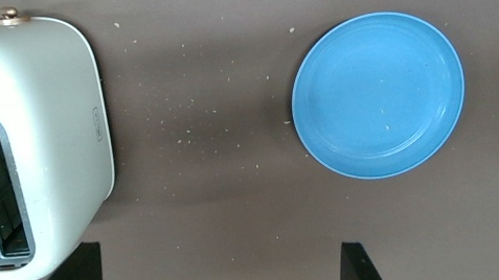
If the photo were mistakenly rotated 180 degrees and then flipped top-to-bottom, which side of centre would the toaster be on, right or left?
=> right
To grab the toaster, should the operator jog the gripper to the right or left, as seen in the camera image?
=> left
